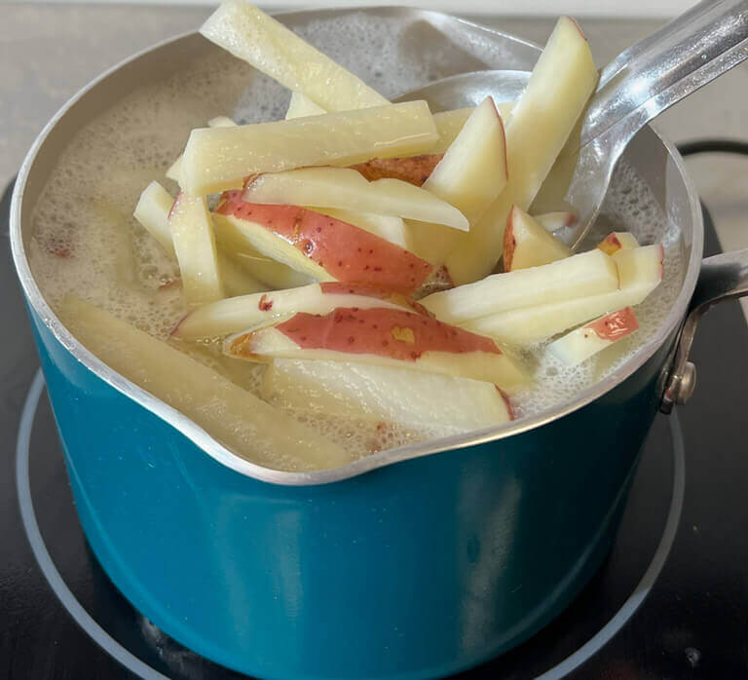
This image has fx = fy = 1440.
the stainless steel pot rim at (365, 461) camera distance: 32 cm
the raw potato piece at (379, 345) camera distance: 36 cm
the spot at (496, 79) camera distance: 45 cm
